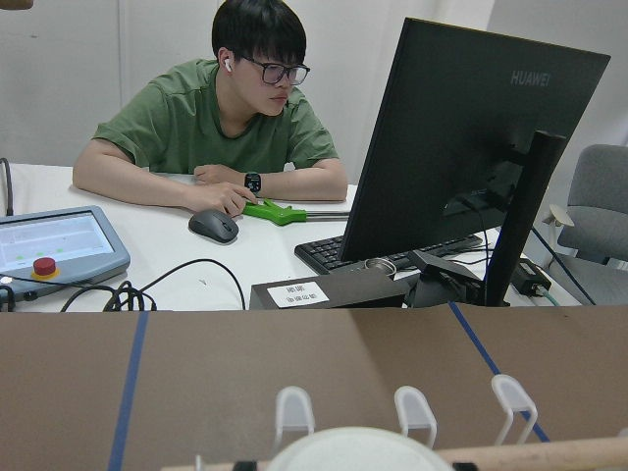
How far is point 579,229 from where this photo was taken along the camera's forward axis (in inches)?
70.77

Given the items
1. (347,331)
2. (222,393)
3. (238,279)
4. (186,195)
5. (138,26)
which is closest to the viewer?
(222,393)

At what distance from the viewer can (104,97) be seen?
2.133 meters

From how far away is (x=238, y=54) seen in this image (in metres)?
0.971

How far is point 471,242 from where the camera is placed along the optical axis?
1.026m

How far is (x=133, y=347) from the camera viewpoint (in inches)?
18.57

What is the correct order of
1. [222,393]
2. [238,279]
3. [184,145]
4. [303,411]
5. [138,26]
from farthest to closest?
1. [138,26]
2. [184,145]
3. [238,279]
4. [222,393]
5. [303,411]

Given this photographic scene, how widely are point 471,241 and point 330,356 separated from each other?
63.5 cm

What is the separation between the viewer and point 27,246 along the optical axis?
72.3 centimetres

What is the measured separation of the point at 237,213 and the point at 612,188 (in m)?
1.559

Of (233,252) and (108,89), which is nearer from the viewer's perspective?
(233,252)

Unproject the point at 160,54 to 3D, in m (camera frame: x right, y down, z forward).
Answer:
(-0.718, -0.834, 2.104)

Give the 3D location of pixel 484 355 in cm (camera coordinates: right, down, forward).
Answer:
(20.4, 14.7, 54.7)

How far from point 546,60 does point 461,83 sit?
18.7 centimetres

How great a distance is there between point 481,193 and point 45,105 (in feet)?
6.883

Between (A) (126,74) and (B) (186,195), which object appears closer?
(B) (186,195)

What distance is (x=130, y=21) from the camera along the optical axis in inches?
79.25

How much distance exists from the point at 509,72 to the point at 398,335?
1.253 ft

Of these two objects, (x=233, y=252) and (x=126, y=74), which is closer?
(x=233, y=252)

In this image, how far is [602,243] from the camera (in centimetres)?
179.3

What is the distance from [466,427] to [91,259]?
591 millimetres

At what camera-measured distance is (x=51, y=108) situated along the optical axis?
2098mm

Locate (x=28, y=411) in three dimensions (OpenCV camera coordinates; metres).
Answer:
(-0.245, 0.152, 0.387)
